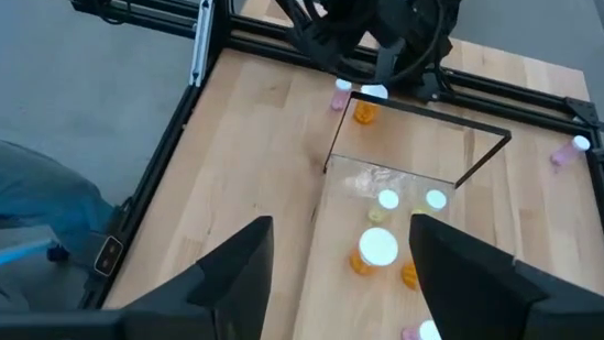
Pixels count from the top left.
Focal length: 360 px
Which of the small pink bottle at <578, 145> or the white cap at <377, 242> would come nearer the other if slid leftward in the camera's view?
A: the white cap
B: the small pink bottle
B: the small pink bottle
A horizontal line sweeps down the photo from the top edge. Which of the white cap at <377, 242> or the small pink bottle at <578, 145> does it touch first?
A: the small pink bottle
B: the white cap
A: the small pink bottle
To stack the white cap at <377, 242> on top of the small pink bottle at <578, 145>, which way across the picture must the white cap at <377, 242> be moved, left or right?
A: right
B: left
A: right
